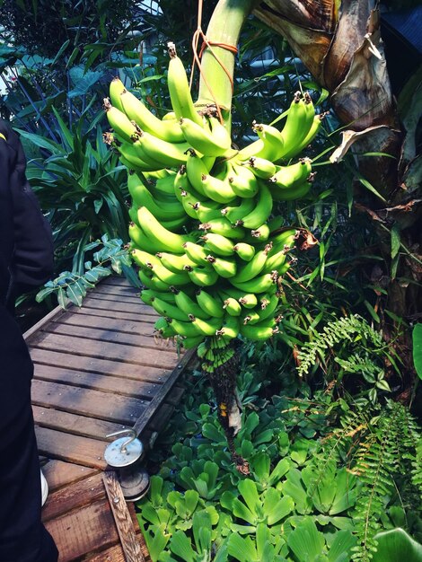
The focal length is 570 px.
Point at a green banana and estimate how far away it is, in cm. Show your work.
Pixel: (180, 89)
Opposite edges: (168, 43), (197, 124)
Size in the image = √((197 - 168)² + (124 - 43)²) = 86 px
True size ≈ 18.9 cm
Depth = focal length × true size / size in the image = 570 × 18.9 / 86 = 125.3 cm
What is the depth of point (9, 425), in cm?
145.7
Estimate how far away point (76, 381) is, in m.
2.517
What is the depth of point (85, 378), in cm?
253.8
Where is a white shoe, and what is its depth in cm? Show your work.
Pixel: (44, 489)
Opposite edges: (41, 470), (43, 504)
Size in the image = √((43 - 41)² + (504 - 470)²) = 34 px
True size ≈ 11.6 cm
Depth = focal length × true size / size in the image = 570 × 11.6 / 34 = 194.5 cm
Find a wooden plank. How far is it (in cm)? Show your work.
Pixel: (109, 351)
Opposite edges: (35, 340), (175, 360)
Size in the image = √((175 - 35)² + (360 - 340)²) = 141 px
True size ≈ 68.3 cm
Depth = focal length × true size / size in the image = 570 × 68.3 / 141 = 276.1 cm
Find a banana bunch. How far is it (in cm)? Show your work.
Pixel: (209, 213)
Opposite edges: (171, 43), (228, 358)
Size in the image = √((228 - 171)² + (358 - 43)²) = 320 px
True size ≈ 75.1 cm
Depth = focal length × true size / size in the image = 570 × 75.1 / 320 = 133.8 cm
